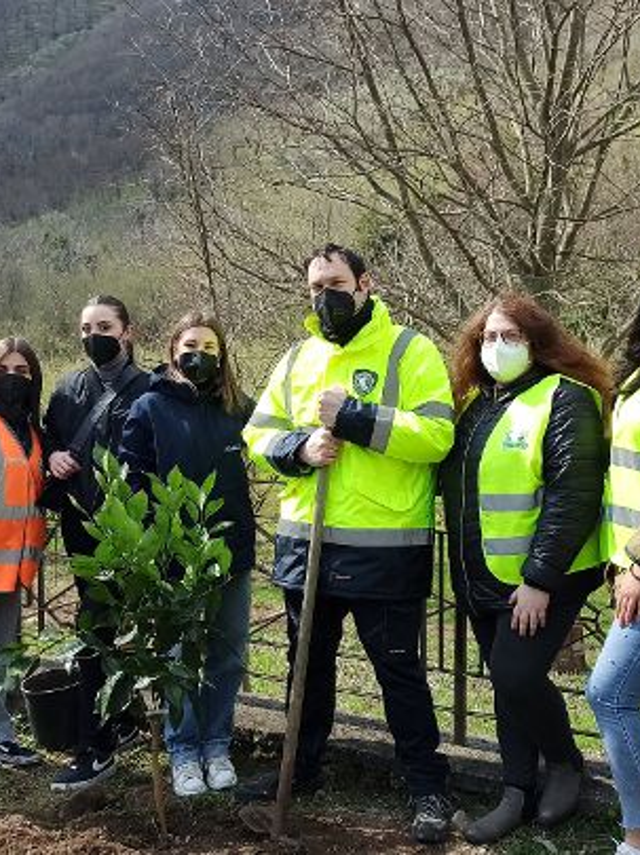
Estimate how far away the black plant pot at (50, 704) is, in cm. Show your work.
Endpoints: (48, 667), (55, 752)
Actual size ≈ 30.8 cm
Size in the image = √((55 − 48)² + (752 − 667)²) = 85 px
Focal length ≈ 1100 px
Distance = focal length × actual size ÷ size in the image = 1100 × 30.8 ÷ 85 = 398.6 cm
